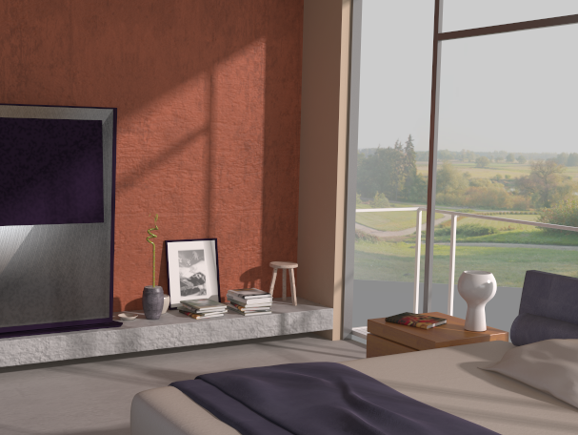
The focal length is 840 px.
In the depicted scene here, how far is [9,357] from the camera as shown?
5.63 meters

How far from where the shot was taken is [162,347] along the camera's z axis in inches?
245

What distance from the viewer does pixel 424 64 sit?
23.2 m

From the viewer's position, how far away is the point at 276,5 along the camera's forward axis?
710 cm

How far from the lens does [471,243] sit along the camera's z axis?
23.5 metres

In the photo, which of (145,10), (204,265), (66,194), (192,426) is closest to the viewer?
(192,426)

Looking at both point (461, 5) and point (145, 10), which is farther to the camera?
point (461, 5)

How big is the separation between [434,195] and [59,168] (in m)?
2.67

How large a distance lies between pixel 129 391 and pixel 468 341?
2194 mm

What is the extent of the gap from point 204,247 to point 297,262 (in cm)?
94

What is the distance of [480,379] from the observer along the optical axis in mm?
3974

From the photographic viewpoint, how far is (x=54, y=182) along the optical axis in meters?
5.83

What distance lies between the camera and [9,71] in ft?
19.7

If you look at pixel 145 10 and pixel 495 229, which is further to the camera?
pixel 495 229

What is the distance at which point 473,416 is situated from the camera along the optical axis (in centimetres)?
344

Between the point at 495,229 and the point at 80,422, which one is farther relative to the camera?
the point at 495,229

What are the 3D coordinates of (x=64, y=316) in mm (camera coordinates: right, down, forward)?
(-1580, 692, 5898)

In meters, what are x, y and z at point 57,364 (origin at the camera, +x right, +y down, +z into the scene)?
(-1.67, 1.06, 6.05)

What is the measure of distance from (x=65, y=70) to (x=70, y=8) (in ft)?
1.51

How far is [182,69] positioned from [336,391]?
3.80 meters

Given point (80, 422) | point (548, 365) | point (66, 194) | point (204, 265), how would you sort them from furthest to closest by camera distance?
point (204, 265) > point (66, 194) > point (80, 422) > point (548, 365)

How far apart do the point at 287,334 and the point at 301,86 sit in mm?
2137

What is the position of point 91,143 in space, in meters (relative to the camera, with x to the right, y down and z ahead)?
(-1.40, -0.53, 5.96)
